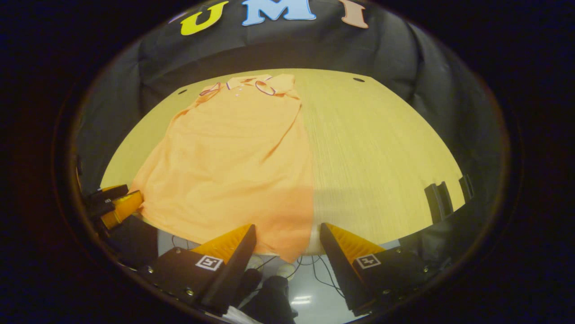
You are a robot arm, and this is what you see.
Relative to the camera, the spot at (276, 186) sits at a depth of 17.0 centimeters.
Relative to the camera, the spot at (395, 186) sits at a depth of 16.7 centimeters.
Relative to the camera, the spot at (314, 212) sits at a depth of 15.3 centimeters.
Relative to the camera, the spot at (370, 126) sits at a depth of 24.8 centimeters.
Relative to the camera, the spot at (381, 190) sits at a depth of 16.5 centimeters.
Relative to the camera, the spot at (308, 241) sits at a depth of 13.1 centimeters.
